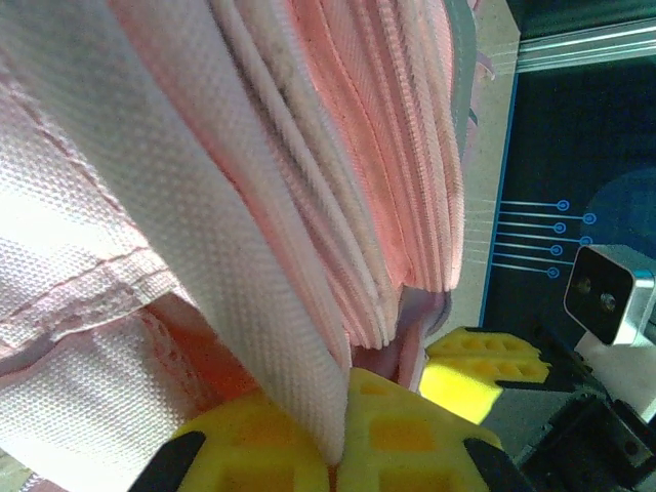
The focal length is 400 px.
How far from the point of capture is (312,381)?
6.2cm

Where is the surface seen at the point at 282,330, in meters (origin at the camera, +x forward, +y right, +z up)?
(0.059, -0.007, -0.013)

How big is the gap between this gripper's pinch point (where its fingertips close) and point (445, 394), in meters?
0.12

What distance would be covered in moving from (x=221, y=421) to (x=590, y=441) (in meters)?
0.20

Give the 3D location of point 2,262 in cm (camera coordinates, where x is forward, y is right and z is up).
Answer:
(6.7, -5.5, -0.3)

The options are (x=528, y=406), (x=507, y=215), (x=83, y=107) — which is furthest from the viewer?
(x=507, y=215)

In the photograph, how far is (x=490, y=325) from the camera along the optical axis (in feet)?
2.30

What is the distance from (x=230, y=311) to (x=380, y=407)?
0.03m

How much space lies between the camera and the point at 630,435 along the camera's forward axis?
0.18m

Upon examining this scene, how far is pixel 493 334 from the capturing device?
220mm

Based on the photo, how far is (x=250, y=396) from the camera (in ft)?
0.25

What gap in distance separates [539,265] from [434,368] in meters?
0.55

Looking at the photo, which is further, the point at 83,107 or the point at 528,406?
the point at 528,406

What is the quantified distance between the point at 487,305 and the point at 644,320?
0.55m

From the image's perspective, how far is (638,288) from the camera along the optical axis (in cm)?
17.7

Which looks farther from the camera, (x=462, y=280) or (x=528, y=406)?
(x=462, y=280)

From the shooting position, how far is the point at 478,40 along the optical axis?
0.50 meters

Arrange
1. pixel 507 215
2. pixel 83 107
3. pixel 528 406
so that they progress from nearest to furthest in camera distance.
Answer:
1. pixel 83 107
2. pixel 528 406
3. pixel 507 215

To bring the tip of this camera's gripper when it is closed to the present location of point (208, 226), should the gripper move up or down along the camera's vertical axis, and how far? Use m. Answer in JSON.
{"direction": "up", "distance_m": 0.037}

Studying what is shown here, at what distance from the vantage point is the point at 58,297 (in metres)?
0.07

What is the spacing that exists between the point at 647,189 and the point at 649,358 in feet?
1.74

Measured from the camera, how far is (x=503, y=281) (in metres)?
0.69

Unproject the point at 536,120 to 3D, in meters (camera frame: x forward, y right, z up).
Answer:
(0.683, 0.360, 0.216)

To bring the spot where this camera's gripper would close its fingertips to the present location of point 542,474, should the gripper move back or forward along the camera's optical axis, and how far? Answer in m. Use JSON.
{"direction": "forward", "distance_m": 0.103}

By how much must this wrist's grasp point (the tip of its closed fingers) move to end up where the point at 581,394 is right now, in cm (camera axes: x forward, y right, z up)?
(9.2, 11.8, -3.6)

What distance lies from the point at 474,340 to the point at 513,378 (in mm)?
31

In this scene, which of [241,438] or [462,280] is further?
[462,280]
